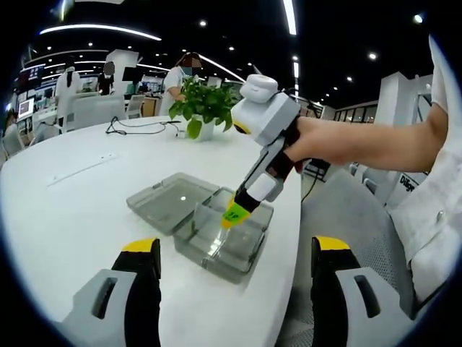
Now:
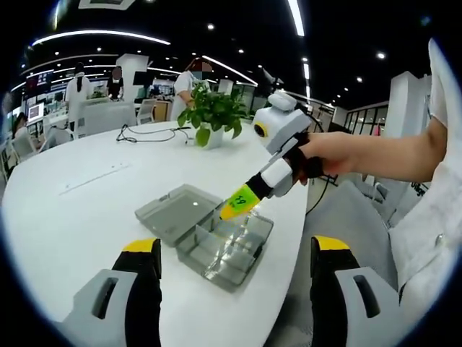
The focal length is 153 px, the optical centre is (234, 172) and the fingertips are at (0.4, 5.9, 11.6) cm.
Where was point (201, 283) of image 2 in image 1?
[201, 273]
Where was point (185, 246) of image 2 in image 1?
[182, 235]
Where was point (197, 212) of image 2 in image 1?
[193, 199]
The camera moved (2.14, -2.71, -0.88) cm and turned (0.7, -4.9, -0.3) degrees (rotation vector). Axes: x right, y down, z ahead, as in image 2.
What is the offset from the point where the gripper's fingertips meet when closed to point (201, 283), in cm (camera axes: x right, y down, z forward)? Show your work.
Match in image 1: (201, 273)
Lens distortion: too large to triangulate
Depth by eye ≈ 18.9 cm
Right of the camera ≈ -5.2 cm
Down from the camera ≈ 17.5 cm
Offset = (right, down, depth) - fingertips = (-5.2, 17.5, 18.9) - (0.4, 5.9, 11.6) = (-5.6, 11.6, 7.3) cm
Between the fingers? no
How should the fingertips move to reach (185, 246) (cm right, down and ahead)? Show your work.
Match in image 1: (182, 235)
Lens distortion: too large to triangulate
Depth by eye ≈ 22.8 cm
Right of the camera ≈ -8.3 cm
Down from the camera ≈ 12.6 cm
Offset = (right, down, depth) - fingertips = (-8.3, 12.6, 22.8) - (0.4, 5.9, 11.6) = (-8.7, 6.7, 11.2) cm
Between the fingers? no
